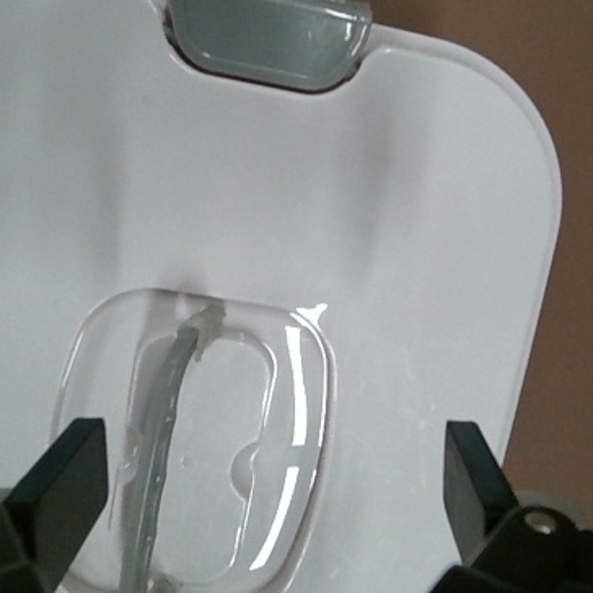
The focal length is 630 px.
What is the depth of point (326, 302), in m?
0.22
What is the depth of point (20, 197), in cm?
20.6
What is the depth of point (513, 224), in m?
0.22
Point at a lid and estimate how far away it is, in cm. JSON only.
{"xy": [83, 189], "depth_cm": 20.8}
